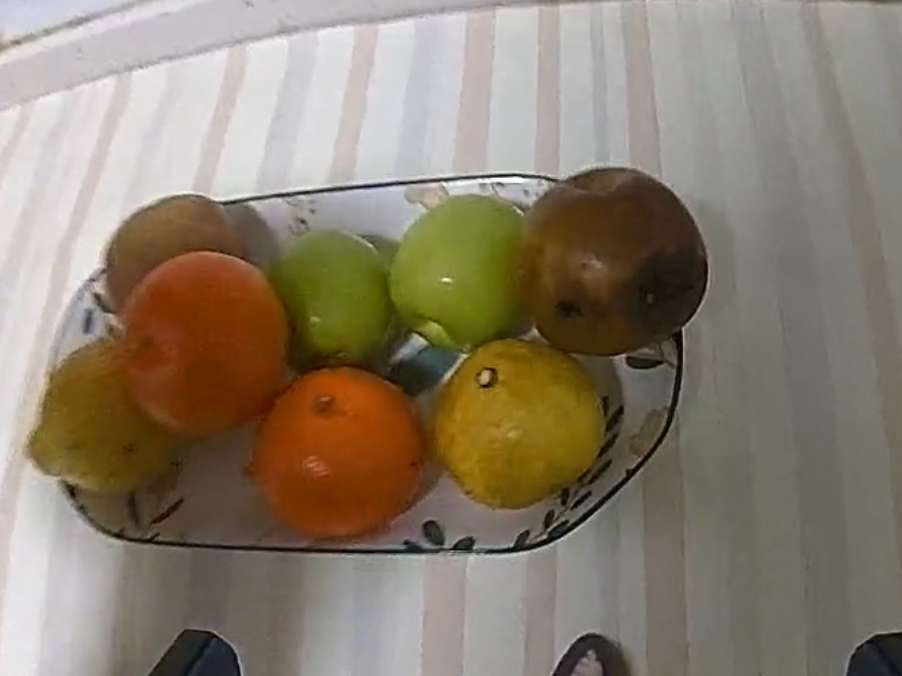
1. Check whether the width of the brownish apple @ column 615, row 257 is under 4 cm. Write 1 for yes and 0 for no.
0
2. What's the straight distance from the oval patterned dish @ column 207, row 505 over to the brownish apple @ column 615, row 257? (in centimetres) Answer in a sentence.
The distance of the oval patterned dish @ column 207, row 505 from the brownish apple @ column 615, row 257 is about 19 cm.
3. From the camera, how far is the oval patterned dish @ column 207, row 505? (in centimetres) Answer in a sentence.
From where the picture was taken, the oval patterned dish @ column 207, row 505 is about 32 cm away.
